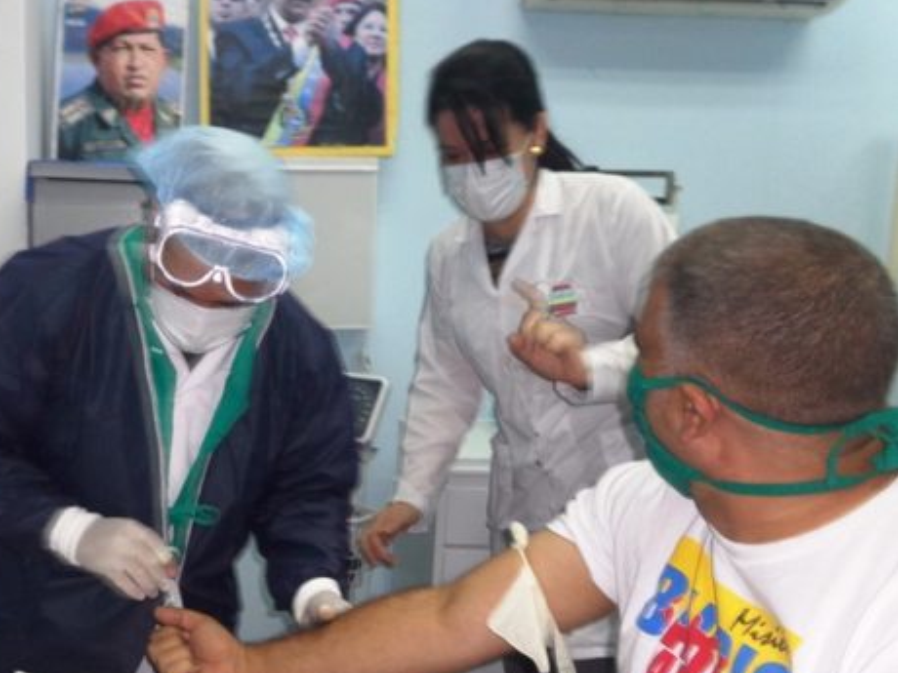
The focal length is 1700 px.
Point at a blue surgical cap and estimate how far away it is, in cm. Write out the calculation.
Location: (227, 184)
Edges: (151, 143), (313, 233)
Span in the image = sqrt((313 - 151)^2 + (233 - 143)^2) = 185 px
Actual span: about 23.3 cm
Distance from the camera = focal length * actual span / span in the image = 1700 * 23.3 / 185 = 214.1 cm
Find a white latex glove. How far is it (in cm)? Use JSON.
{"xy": [530, 617], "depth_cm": 200.9}
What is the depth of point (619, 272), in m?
2.538
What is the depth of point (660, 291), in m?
1.777
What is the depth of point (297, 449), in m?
2.304
